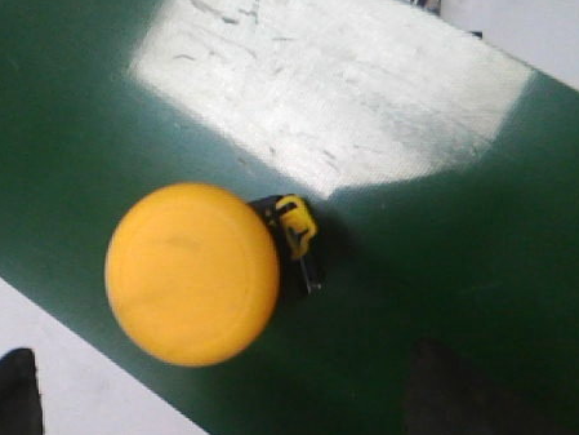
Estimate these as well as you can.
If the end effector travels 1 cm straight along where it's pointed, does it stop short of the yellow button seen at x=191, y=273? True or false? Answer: true
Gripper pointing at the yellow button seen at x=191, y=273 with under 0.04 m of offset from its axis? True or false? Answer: true
